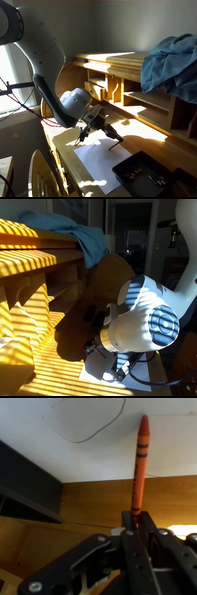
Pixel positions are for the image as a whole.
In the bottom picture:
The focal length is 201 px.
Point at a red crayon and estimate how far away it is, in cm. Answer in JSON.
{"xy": [140, 466], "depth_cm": 13.4}
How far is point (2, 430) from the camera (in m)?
0.183
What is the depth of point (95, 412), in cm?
13.1
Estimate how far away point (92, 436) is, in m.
0.155
